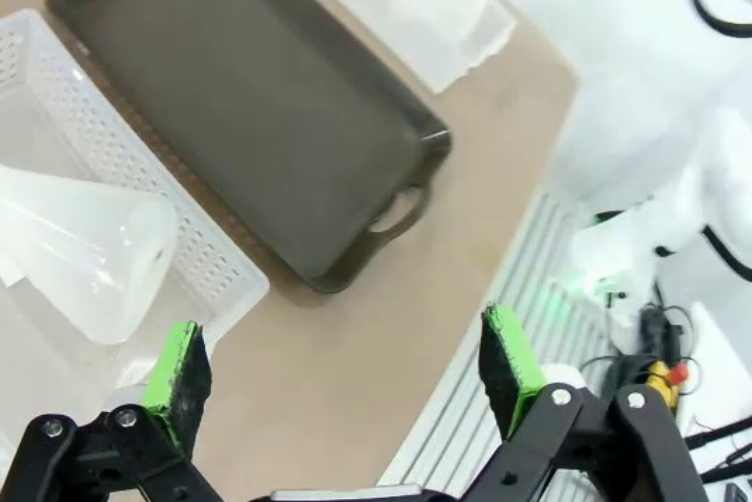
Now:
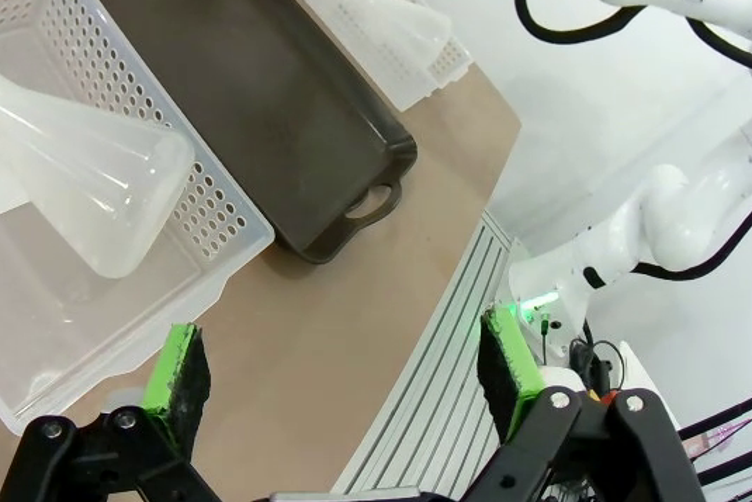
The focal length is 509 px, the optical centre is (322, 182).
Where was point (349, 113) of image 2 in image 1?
[375, 107]
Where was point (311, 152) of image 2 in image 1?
[331, 162]
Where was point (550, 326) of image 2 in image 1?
[615, 298]
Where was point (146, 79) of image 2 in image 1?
[126, 135]
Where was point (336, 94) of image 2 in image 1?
[360, 89]
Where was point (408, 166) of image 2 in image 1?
[441, 161]
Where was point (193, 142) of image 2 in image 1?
[178, 197]
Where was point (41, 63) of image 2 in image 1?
[36, 121]
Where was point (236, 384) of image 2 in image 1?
[250, 422]
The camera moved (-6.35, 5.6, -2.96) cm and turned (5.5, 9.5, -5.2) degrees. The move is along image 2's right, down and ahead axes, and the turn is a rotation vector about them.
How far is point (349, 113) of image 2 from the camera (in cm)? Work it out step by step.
In image 1: (375, 107)
Lens distortion: small
Corrected for the turn = (375, 107) rotated by (-5.5, -9.5, 5.2) degrees = (295, 158)
Shift in x = 295 − 349 = -54 px
Pixels from centre = 295 − 322 = -27 px
Depth = (focal length × move right − pixels from centre × move ahead) / shift = (509 × (-6.35) − (-27) × (-2.96)) / (-54) = (-3232.15 − 79.92) / (-54) = -3312.07 / (-54) = 61.3 cm
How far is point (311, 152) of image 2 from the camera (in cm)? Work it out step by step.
In image 1: (331, 162)
Lens distortion: small
Corrected for the turn = (331, 162) rotated by (-5.5, -9.5, 5.2) degrees = (246, 208)
Shift in x = 246 − 311 = -65 px
Pixels from centre = 246 − 322 = -76 px
Depth = (focal length × move right − pixels from centre × move ahead) / shift = (509 × (-6.35) − (-76) × (-2.96)) / (-65) = (-3232.15 − 224.96) / (-65) = -3457.11 / (-65) = 53.2 cm
